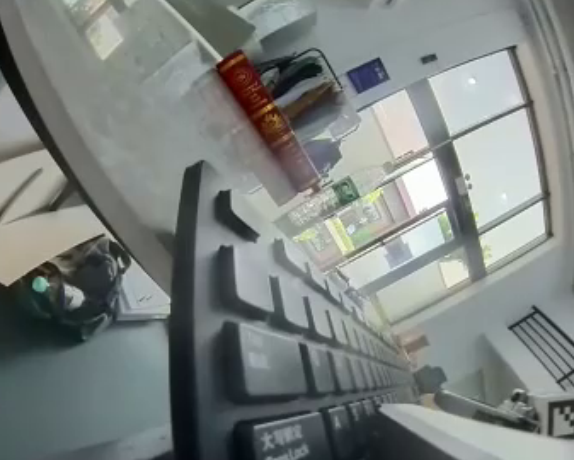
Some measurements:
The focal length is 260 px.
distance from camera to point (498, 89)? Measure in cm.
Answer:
Approximately 298 centimeters.
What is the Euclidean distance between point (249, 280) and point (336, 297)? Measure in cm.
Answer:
roughly 6 centimeters
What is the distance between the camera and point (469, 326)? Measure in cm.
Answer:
Estimated at 375 centimeters.
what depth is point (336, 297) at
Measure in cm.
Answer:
Looks like 11 centimeters.
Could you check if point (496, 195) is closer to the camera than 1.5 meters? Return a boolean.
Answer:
false
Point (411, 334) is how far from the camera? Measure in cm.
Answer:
It's about 378 centimeters away.
